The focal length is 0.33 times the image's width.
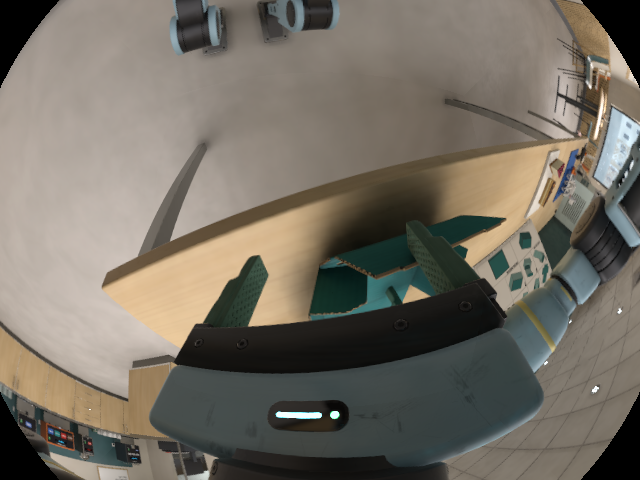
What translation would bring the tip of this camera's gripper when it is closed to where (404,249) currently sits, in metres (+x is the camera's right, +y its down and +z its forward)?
(0.057, 0.000, 0.007)

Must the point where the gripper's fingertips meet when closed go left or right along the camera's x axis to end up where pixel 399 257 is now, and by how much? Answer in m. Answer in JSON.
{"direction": "right", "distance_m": 0.047}

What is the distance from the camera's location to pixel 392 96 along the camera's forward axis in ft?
2.740

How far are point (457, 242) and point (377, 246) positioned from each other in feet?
0.233

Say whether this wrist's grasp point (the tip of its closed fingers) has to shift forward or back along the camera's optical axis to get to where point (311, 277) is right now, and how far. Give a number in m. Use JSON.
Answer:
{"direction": "forward", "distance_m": 0.119}

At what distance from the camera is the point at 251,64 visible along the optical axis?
22.91 inches

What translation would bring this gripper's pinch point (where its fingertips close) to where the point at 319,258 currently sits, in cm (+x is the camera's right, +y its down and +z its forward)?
(-1.0, 1.4, 10.2)

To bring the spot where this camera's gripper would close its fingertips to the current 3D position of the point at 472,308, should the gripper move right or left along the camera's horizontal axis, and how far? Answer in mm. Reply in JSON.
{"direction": "right", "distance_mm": 35}

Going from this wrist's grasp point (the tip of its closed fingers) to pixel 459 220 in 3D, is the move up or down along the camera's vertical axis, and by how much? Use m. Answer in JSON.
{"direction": "up", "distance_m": 0.030}

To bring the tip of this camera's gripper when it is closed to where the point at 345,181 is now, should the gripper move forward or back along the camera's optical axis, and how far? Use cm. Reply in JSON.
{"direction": "forward", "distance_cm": 6.9}

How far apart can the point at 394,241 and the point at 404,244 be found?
1.7 centimetres

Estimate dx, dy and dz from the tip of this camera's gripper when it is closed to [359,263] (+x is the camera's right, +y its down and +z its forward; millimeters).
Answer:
(20, 9, 2)

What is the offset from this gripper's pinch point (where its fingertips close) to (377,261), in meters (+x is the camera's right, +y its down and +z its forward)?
(0.032, 0.008, -0.003)

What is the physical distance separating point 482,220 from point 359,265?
0.494ft

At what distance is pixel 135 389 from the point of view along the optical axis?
121.9 centimetres

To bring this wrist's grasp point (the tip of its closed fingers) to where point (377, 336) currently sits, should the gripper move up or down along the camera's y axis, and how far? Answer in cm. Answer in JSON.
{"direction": "down", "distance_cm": 1.9}

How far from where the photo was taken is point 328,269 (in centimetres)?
25.2

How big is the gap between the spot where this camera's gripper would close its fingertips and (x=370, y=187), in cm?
9.7

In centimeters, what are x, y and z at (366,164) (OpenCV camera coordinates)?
(24.2, -39.3, 104.7)

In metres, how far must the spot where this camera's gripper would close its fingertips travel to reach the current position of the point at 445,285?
0.084
